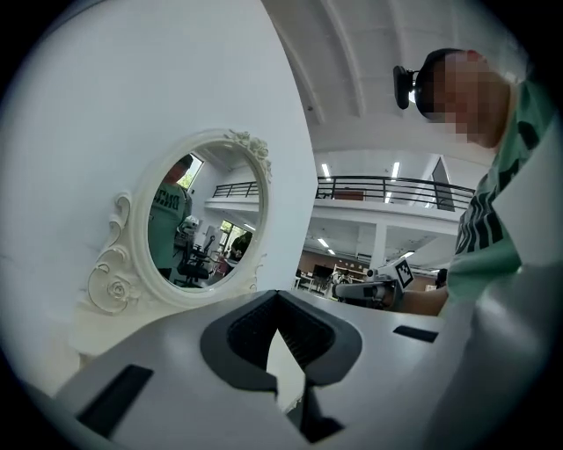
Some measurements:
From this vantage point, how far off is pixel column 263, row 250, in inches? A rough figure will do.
26 in.
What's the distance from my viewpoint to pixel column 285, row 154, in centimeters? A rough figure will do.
Pixel column 285, row 154 sits about 73 cm away.
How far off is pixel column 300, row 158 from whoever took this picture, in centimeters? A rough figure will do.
About 93 cm from the camera.
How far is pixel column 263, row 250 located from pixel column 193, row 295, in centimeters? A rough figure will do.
roughly 37 cm
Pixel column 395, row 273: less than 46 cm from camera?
yes
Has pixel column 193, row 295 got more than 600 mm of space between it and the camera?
no
